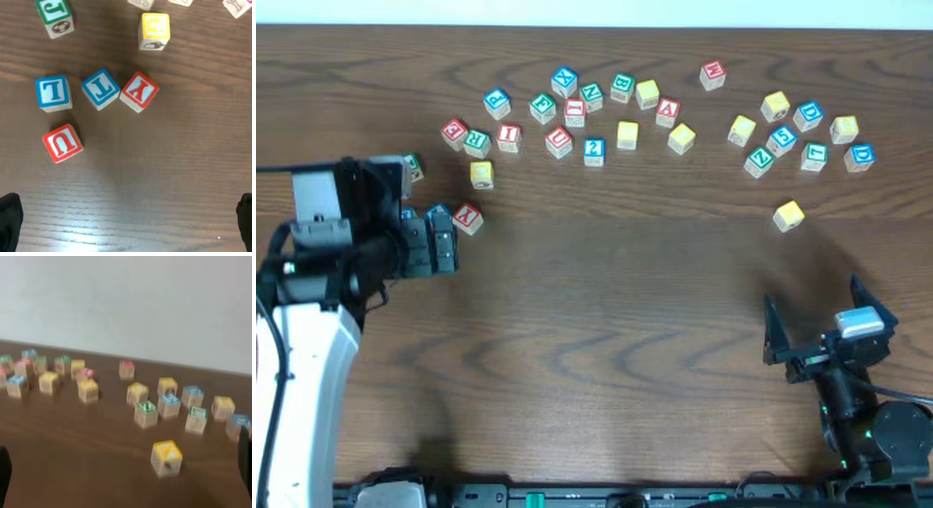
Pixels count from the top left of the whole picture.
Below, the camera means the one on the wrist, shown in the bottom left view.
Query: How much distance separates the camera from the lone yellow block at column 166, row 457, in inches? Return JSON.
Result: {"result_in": 11.5}
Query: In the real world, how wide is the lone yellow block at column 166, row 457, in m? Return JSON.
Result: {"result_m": 0.045}
